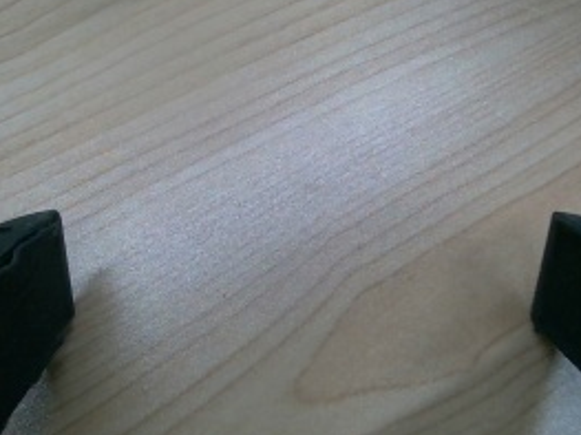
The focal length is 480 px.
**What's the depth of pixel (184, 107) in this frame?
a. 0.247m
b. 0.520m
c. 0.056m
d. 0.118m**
d

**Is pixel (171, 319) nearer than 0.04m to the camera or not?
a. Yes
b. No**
b

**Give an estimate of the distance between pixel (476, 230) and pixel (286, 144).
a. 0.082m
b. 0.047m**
b

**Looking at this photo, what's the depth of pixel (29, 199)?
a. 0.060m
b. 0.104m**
b

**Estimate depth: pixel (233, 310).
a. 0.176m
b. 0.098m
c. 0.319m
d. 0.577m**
b

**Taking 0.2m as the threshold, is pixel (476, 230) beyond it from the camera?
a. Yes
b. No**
b

